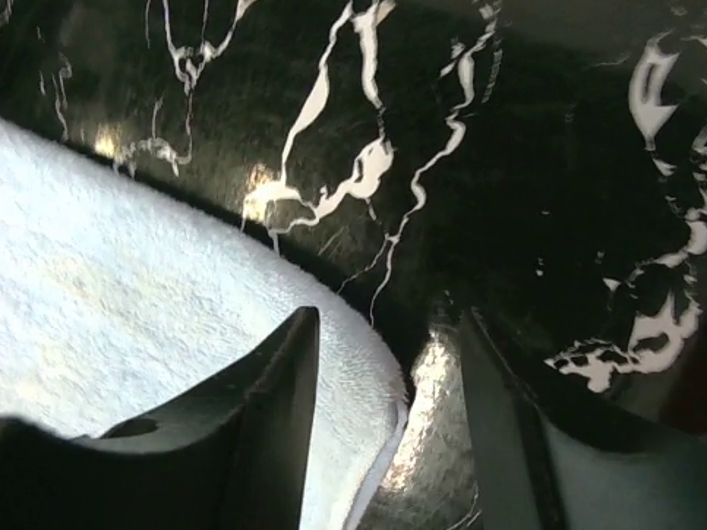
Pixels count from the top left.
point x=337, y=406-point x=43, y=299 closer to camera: Point x=337, y=406
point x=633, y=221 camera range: 169 mm
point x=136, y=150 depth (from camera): 210 mm
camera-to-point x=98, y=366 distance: 235 mm
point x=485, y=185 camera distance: 179 mm
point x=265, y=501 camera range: 95 mm
